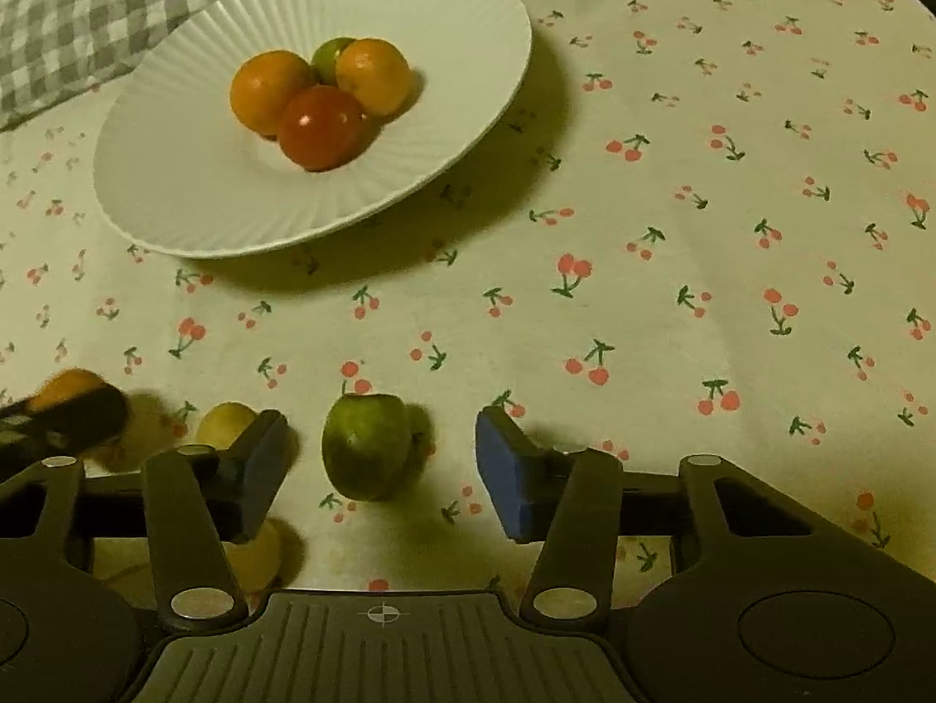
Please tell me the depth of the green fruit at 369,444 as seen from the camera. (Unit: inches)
7 in, roughly.
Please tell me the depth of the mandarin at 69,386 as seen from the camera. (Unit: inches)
7 in, roughly.
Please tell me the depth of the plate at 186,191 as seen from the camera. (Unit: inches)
10 in, roughly.
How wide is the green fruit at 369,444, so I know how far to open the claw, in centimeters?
3 cm wide.
